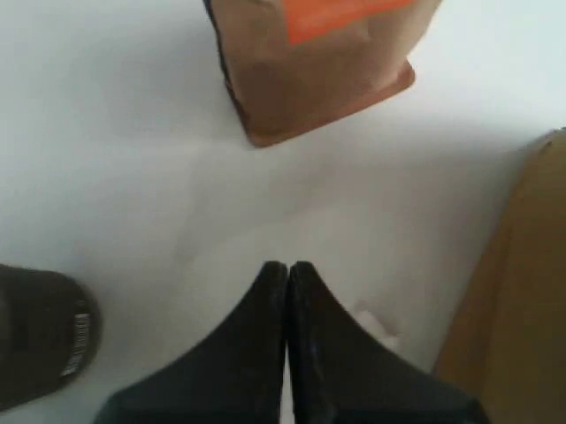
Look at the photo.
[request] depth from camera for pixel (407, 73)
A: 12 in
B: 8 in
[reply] A
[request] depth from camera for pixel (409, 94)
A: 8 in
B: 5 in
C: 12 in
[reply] C
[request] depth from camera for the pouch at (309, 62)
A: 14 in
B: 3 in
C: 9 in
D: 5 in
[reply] C
